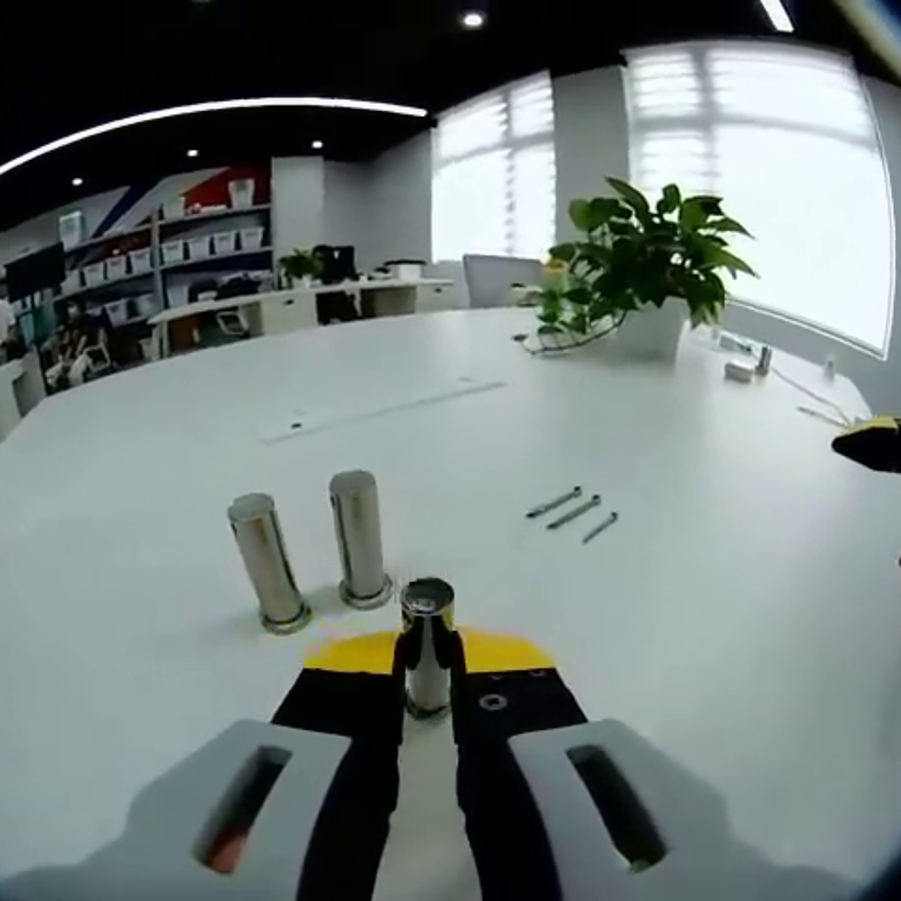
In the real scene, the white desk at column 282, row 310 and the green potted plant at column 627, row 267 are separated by 2.475 metres, point to point.
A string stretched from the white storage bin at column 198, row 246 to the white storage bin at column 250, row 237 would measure 0.682 metres.
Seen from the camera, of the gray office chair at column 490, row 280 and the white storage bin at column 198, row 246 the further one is the white storage bin.
